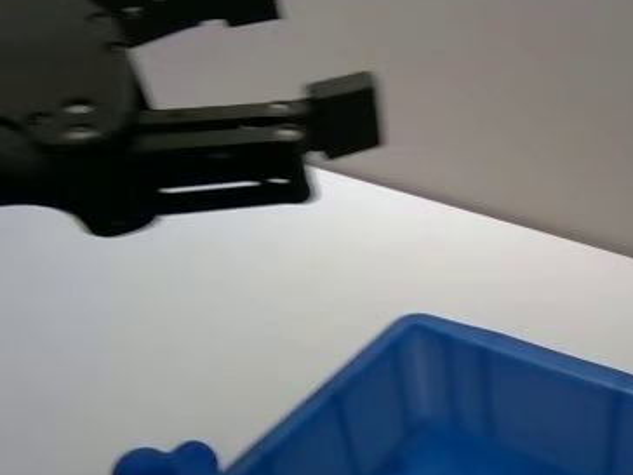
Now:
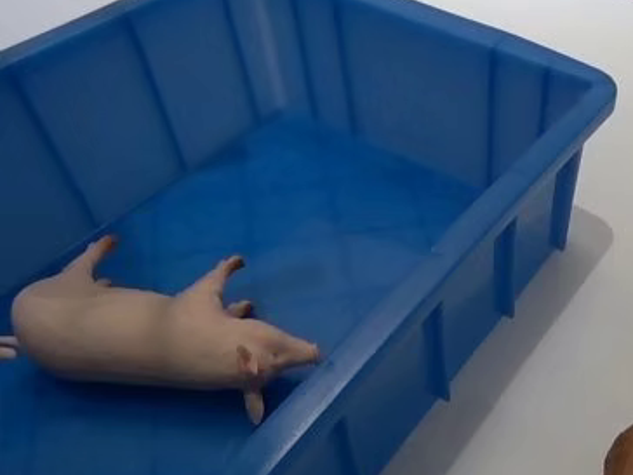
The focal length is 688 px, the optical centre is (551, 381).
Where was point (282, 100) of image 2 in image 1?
[427, 411]
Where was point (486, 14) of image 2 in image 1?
[573, 302]
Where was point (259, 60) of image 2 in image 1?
[415, 388]
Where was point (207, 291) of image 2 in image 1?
out of view
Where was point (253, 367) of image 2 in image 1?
out of view
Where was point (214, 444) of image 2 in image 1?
out of view
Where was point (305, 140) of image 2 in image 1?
[449, 446]
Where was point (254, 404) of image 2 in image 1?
out of view
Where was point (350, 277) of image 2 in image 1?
out of view
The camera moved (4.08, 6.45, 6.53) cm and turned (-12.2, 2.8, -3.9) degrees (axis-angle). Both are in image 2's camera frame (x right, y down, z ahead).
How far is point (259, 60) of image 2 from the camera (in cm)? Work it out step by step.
In image 1: (415, 388)
Lens distortion: small
Without the rotation = (415, 388) rotated by (12.2, -2.8, 3.9) degrees = (381, 228)
Disparity in y = 228 - 60 = 168 px
Pixels from centre = 228 - 381 = -153 px
Depth = (focal length · move down - pixels from centre · move ahead) / disparity = (688 · 6.45 - (-153) · 6.53) / 168 = (4437.6 - (-999.09)) / 168 = 5436.69 / 168 = 32.4 cm
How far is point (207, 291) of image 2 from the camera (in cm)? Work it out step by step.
In image 1: out of view, so can't triangulate
Estimated depth ≈ 22.8 cm
